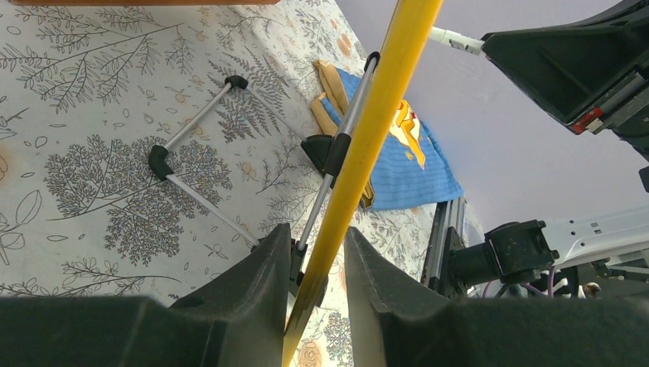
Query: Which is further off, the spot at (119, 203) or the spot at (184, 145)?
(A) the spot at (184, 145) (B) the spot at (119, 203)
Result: A
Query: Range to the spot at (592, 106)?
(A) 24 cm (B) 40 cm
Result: A
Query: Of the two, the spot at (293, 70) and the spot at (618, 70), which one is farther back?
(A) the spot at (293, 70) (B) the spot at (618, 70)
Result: A
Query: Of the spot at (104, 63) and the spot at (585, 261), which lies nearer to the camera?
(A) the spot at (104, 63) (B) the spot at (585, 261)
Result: A
